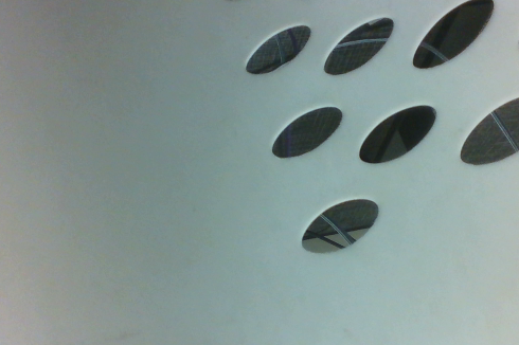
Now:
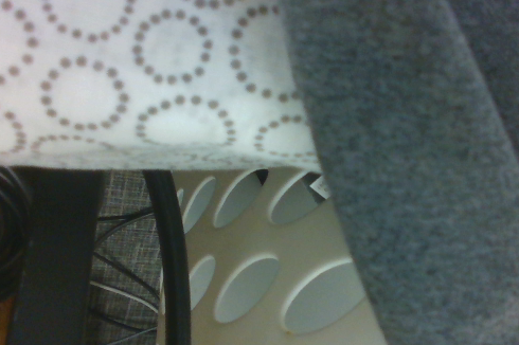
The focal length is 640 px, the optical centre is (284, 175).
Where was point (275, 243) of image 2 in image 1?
out of view
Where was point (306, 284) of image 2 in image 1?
out of view
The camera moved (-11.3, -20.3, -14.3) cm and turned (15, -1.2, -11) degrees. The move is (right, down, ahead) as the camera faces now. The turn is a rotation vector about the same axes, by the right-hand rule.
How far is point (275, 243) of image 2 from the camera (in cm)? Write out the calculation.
In image 1: out of view, so can't triangulate
Depth by eye ~ 33.4 cm
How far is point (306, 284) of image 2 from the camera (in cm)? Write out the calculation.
In image 1: out of view, so can't triangulate
Depth by eye ~ 30.1 cm
